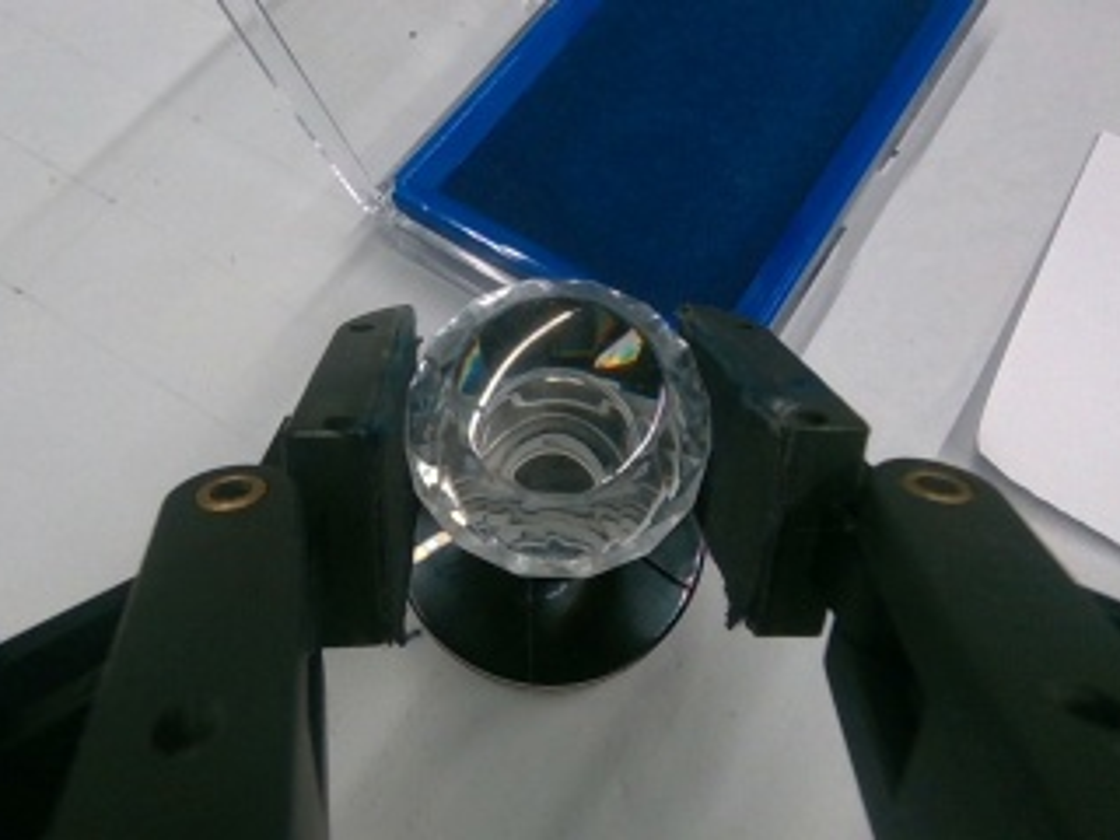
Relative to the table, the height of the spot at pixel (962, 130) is 0.0 cm.
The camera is 14.6 cm above the table.
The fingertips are 4.8 cm off the table.
